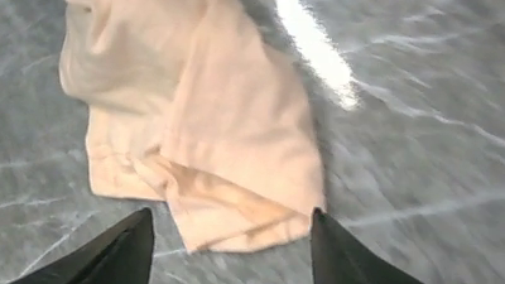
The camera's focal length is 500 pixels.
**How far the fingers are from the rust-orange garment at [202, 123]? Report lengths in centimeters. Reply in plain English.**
roughly 14.5 cm

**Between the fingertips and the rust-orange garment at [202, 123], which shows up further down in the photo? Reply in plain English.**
The fingertips are further down in the photo.

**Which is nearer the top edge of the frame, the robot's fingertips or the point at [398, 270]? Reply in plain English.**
The robot's fingertips are nearer the top of the frame than the point at [398, 270].

